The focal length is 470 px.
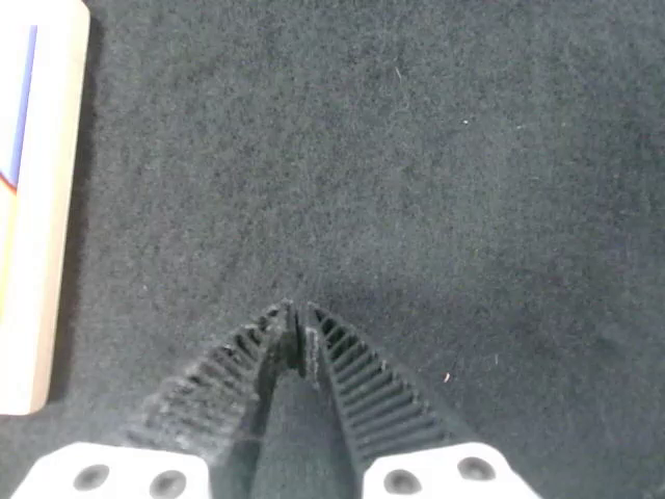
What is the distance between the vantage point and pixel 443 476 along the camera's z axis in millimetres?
76

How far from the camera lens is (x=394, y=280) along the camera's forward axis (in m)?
0.14

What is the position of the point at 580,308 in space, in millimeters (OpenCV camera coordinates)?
(76, 20, 142)

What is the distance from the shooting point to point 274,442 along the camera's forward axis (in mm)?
138

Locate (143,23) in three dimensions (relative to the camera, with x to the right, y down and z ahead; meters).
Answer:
(-0.056, -0.067, 0.145)

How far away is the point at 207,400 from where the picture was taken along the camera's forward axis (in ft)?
0.30

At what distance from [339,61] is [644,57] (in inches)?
3.73

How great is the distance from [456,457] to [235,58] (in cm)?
12.3

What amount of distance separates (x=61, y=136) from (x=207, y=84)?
45 millimetres

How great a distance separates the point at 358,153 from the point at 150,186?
2.51 inches

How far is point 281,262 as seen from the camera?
141mm

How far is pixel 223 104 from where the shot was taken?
0.14 meters

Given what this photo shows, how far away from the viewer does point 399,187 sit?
14.3 cm

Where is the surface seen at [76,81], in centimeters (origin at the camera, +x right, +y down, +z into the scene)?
(-7.5, -4.8, 14.3)

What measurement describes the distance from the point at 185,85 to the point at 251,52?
23 mm

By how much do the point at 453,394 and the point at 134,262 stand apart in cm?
10.2

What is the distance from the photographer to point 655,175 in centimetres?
14.4

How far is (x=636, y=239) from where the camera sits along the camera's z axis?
0.14 meters
